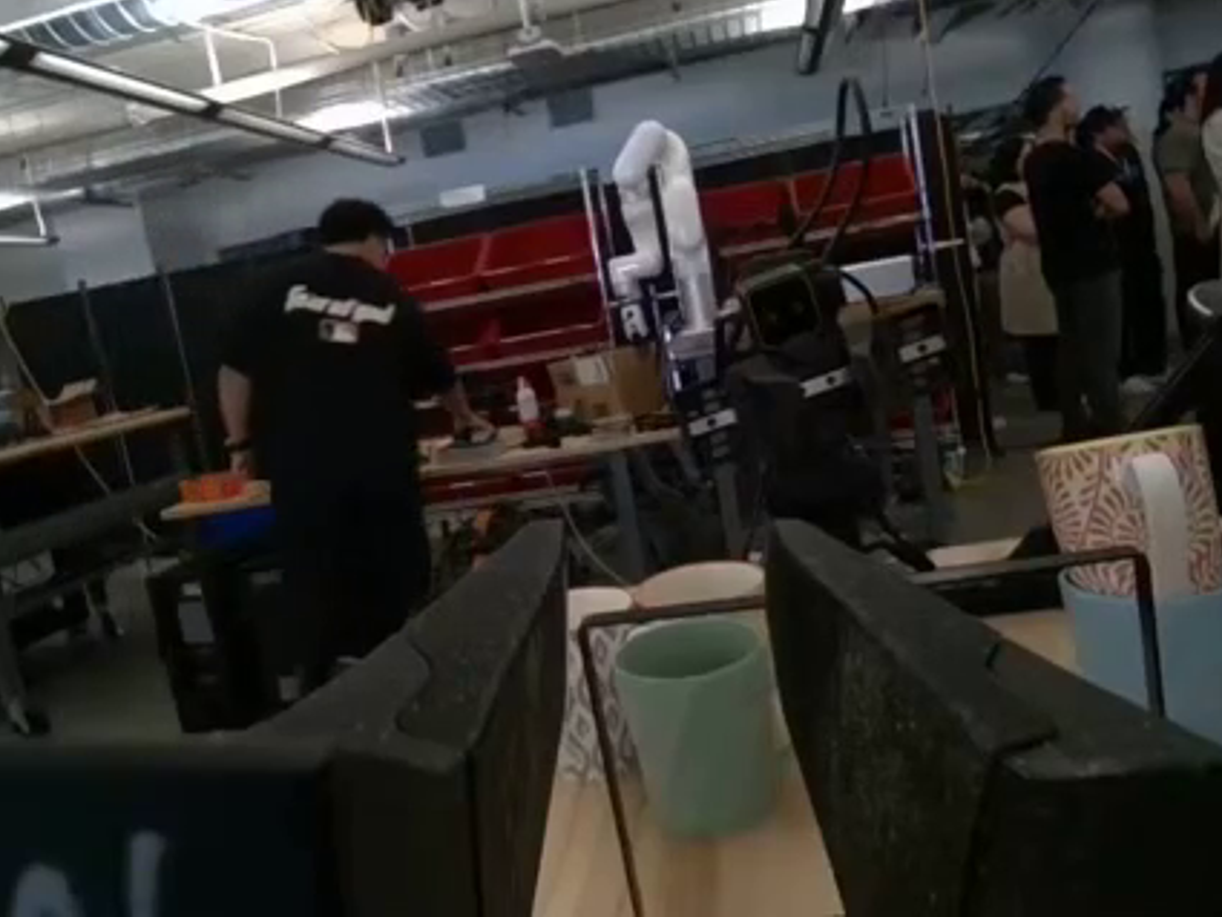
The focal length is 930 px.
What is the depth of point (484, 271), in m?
4.372
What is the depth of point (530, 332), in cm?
413.2
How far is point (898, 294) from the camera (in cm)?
363.0
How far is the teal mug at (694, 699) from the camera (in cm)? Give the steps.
Real size: about 11.8 cm
Edges: (692, 619), (699, 834)
Apparent size = sqrt((699 - 692)^2 + (834 - 619)^2) = 215 px
Distance = focal length * real size / apparent size = 930 * 11.8 / 215 = 51.0 cm
